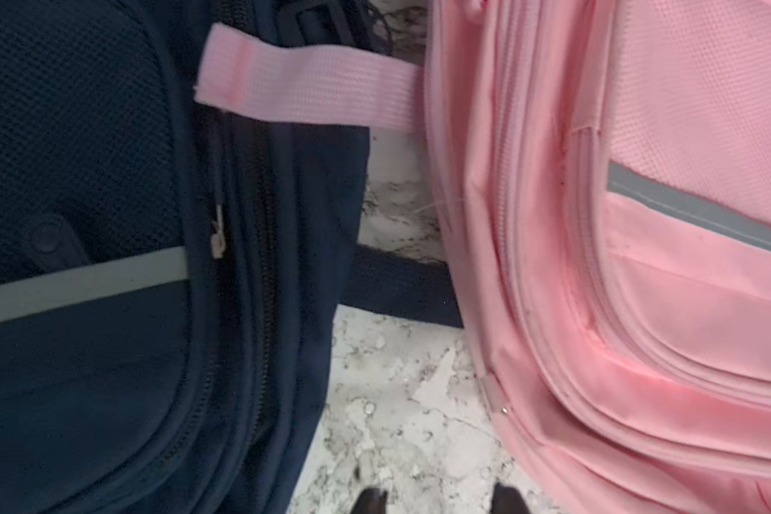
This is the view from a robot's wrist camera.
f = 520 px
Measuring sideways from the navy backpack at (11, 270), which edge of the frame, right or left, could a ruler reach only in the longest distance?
Right
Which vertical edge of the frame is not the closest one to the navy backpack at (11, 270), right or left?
Right
